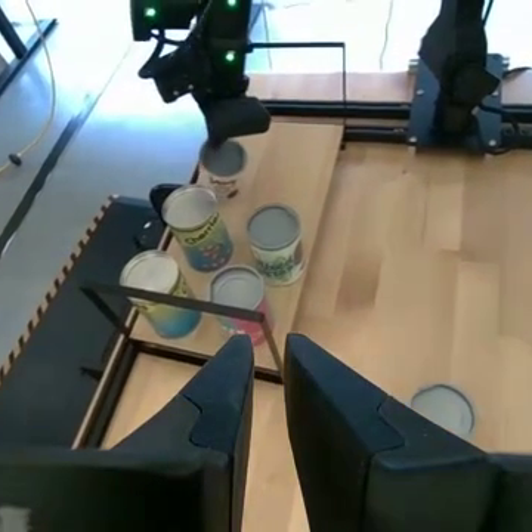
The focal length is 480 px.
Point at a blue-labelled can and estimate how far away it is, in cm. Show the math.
Pixel: (191, 206)
Edges: (178, 238), (220, 217)
Size in pixels = √((220 - 178)² + (238 - 217)²) = 47 px
Physical size ≈ 5.7 cm
Distance from the camera = focal length · physical size / size in pixels = 480 · 5.7 / 47 = 58.2 cm
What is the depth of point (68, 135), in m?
2.341
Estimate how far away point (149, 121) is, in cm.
226.3
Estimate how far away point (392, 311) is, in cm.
59.7
